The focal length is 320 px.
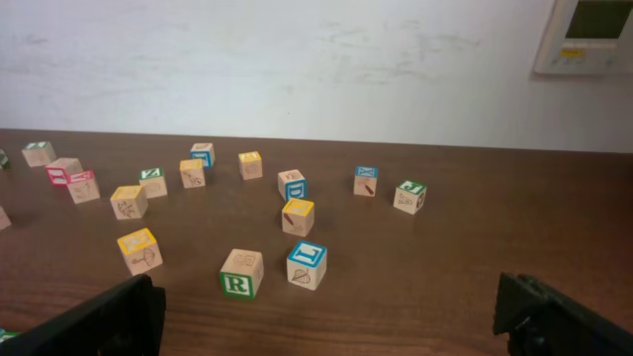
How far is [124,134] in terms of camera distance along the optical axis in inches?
25.46

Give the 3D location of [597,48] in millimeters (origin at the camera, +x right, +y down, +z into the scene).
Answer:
(460, -207, 515)

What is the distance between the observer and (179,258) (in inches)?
13.58

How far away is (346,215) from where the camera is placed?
418 mm

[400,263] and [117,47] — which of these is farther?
[117,47]

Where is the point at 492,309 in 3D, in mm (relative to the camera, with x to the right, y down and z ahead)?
(164, 122, 293)

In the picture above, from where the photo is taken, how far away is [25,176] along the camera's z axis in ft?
1.62

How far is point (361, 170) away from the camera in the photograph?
1.503 feet

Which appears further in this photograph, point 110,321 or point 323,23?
point 323,23

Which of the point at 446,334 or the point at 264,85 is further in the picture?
the point at 264,85

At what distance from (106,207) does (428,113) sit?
543mm

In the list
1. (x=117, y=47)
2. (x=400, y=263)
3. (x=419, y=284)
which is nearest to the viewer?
(x=419, y=284)

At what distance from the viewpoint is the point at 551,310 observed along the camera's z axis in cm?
7.1

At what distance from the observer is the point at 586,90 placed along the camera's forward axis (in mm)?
554

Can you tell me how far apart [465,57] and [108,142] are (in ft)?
2.19

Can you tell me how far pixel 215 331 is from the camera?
0.27 metres

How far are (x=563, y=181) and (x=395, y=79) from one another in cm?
31.6

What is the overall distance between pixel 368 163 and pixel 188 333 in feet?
1.24

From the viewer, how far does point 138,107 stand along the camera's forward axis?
62.7 cm

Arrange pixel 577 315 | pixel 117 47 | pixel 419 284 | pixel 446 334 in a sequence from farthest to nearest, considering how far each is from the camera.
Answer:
pixel 117 47
pixel 419 284
pixel 446 334
pixel 577 315

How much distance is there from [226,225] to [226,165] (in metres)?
0.16

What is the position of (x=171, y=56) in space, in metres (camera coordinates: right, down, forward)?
(-0.255, -0.216, 0.573)

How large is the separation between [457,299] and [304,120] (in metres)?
0.42
